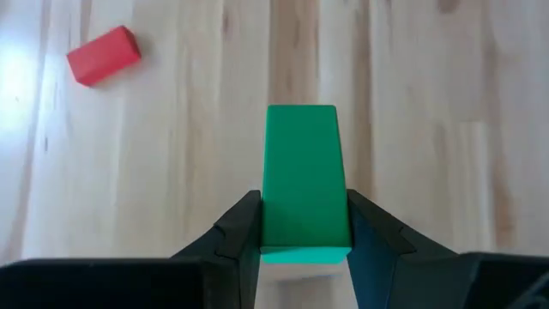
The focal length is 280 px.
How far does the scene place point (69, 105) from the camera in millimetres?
263

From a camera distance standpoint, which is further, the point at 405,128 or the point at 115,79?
the point at 115,79

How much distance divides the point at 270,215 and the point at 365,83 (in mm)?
180

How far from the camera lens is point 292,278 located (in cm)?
22.3

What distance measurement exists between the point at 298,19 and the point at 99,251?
0.272 m

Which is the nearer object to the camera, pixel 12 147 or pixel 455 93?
pixel 455 93

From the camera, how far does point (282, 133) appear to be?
0.367 feet

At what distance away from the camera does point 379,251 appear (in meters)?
0.070

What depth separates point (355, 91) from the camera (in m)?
0.235

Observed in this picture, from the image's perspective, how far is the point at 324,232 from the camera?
90 mm

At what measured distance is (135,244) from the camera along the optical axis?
240mm

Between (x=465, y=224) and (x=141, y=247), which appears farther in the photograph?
(x=141, y=247)

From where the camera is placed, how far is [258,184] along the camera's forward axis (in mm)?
234

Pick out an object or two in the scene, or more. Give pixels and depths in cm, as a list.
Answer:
- red block (104, 55): 24.9 cm
- green block (304, 182): 10.0 cm

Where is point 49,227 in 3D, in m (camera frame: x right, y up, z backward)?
(-0.207, -0.064, -0.251)

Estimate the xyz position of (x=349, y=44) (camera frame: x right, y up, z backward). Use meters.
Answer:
(0.063, 0.098, -0.240)

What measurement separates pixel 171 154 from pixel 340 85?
0.159 m

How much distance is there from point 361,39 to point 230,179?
166 mm
